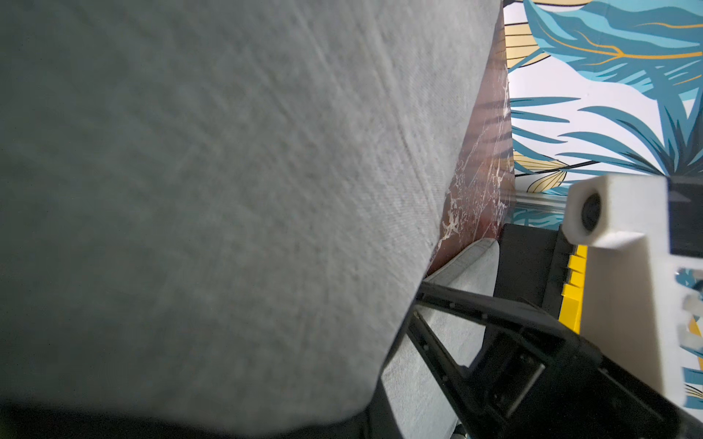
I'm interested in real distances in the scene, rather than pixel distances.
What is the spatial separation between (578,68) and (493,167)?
0.592ft

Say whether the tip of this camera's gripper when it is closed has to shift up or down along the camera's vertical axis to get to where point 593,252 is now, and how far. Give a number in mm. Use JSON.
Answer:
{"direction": "up", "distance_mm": 34}

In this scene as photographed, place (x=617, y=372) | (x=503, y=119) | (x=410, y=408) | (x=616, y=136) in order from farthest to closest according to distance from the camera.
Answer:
(x=616, y=136), (x=503, y=119), (x=410, y=408), (x=617, y=372)

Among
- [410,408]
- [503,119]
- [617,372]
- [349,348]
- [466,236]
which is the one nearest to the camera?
[349,348]

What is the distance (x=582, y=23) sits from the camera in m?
0.334

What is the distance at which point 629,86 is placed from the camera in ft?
1.241

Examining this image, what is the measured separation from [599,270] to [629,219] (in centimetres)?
3.2

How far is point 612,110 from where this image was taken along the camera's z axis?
42.0 cm

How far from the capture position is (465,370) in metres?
0.138

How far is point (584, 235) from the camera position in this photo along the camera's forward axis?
0.121 metres

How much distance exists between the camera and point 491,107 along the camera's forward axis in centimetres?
35.7

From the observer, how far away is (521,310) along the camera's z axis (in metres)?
0.124

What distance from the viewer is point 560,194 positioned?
26.26 inches

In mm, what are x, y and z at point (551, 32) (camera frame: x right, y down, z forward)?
(289, -252, 354)

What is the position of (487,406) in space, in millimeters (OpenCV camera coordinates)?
(64, 82, 114)

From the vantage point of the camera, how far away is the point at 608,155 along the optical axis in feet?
1.644

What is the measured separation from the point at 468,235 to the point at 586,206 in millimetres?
261

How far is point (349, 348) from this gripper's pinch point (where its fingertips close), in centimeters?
2.0

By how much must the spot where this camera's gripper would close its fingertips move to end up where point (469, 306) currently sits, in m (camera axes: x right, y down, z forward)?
(0.061, -0.009, 0.030)

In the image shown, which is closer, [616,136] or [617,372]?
[617,372]

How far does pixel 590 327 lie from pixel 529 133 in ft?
1.724

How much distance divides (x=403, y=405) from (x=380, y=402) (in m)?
0.142

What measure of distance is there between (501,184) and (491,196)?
7.0 cm

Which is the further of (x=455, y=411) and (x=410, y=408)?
(x=410, y=408)

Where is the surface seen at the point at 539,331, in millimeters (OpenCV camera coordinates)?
(87, 48, 113)

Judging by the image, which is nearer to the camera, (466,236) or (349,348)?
(349,348)
